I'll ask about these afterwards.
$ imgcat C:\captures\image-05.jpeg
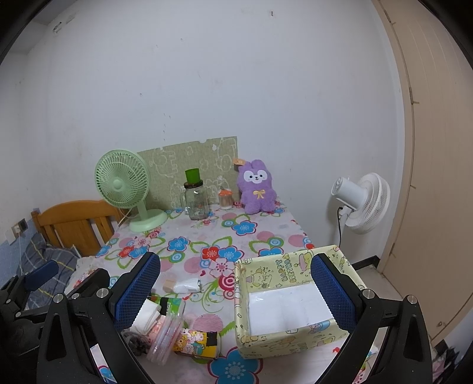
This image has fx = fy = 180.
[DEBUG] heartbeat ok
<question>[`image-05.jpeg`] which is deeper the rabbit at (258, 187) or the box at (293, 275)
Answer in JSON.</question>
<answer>{"result": "rabbit"}</answer>
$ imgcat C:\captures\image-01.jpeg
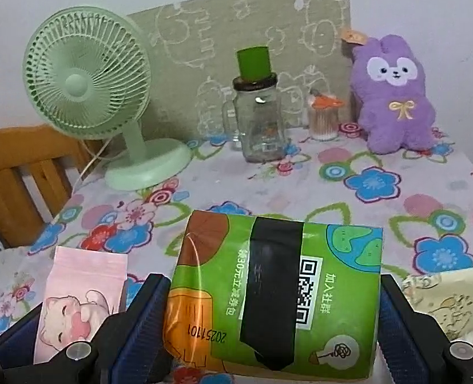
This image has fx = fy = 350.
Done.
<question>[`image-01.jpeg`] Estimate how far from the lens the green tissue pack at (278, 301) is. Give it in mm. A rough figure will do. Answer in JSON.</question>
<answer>{"result_mm": 103}</answer>
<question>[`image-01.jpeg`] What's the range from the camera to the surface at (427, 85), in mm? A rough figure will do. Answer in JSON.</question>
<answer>{"result_mm": 613}</answer>
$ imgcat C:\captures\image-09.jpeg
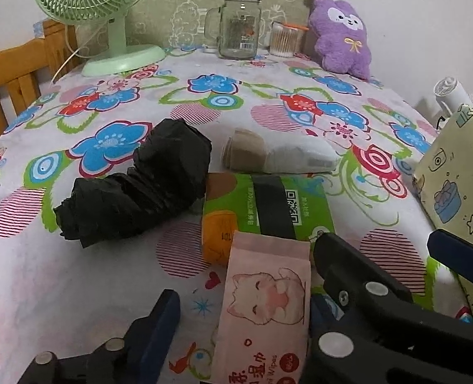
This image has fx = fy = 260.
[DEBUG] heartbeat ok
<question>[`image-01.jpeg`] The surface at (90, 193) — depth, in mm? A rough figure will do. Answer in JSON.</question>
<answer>{"result_mm": 624}</answer>
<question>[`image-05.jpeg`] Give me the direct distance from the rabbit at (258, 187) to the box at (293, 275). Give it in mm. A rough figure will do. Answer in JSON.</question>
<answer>{"result_mm": 406}</answer>
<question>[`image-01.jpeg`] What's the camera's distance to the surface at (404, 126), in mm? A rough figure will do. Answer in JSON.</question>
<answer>{"result_mm": 517}</answer>
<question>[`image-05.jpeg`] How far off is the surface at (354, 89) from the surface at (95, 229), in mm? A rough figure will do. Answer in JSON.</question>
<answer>{"result_mm": 1577}</answer>
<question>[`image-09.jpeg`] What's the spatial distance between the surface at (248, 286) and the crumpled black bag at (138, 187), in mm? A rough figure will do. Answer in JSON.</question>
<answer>{"result_mm": 84}</answer>
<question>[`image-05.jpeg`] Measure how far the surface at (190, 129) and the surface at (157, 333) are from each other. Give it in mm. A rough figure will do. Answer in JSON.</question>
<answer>{"result_mm": 698}</answer>
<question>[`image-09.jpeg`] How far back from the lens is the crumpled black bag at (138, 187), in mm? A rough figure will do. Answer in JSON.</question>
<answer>{"result_mm": 142}</answer>
